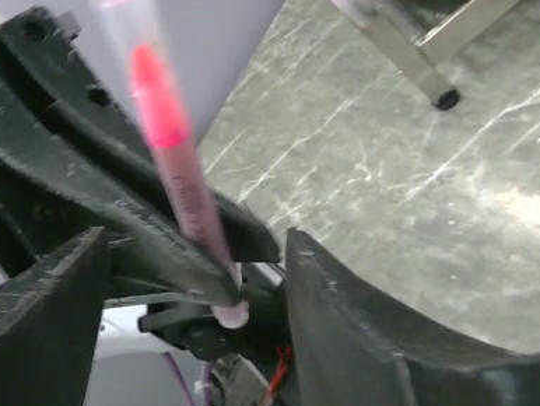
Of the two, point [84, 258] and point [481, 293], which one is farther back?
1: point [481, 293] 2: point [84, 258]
1
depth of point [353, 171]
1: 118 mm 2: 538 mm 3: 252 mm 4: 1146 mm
2
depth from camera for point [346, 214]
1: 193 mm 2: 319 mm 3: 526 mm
3
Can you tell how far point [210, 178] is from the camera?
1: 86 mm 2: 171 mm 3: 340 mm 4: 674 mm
4
